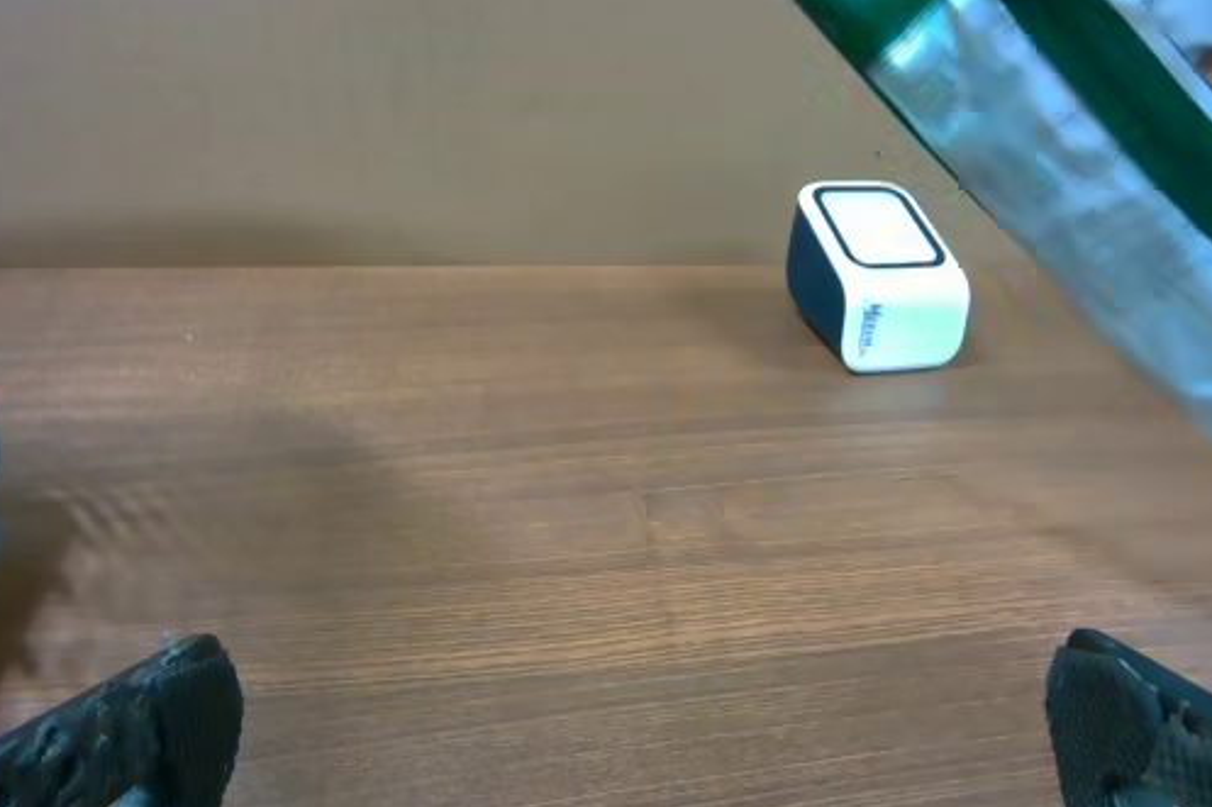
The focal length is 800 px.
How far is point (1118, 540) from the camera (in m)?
0.38
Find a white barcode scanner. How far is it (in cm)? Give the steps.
Pixel: (876, 276)
Edges: (788, 276), (964, 276)
Span in pixels = 964 - 788 = 176 px
Physical span: about 11.3 cm
Depth = focal length * physical span / span in pixels = 800 * 11.3 / 176 = 51.4 cm
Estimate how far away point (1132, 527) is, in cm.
39.0
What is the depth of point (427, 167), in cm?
55.6
